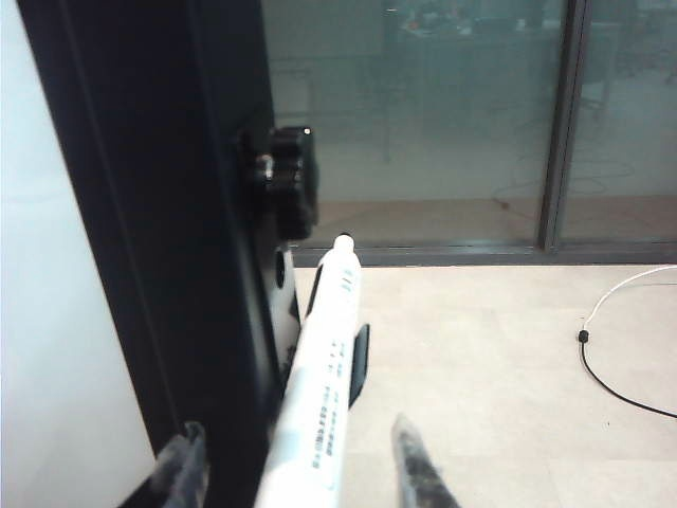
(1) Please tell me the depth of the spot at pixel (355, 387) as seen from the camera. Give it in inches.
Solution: 4.5 in
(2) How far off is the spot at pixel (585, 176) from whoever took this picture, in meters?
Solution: 1.716 m
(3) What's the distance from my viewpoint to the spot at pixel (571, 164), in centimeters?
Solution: 168.2 cm
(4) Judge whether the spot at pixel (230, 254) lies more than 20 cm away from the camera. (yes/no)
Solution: No
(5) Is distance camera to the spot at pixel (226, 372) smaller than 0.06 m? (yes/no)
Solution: No
